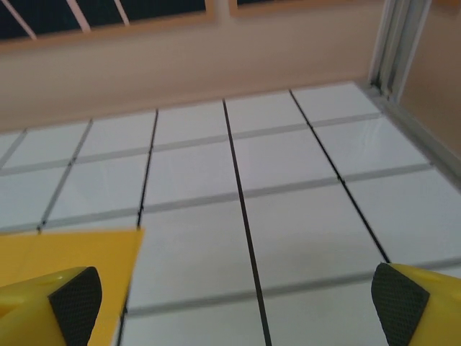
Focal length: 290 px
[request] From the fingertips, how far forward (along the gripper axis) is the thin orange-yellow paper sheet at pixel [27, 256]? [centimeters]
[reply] 12.6cm more.
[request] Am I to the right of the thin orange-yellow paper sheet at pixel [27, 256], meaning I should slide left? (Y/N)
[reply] Y
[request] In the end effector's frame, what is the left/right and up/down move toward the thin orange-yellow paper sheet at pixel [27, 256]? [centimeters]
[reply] You'd move 18.4cm to the left and 10.5cm down.
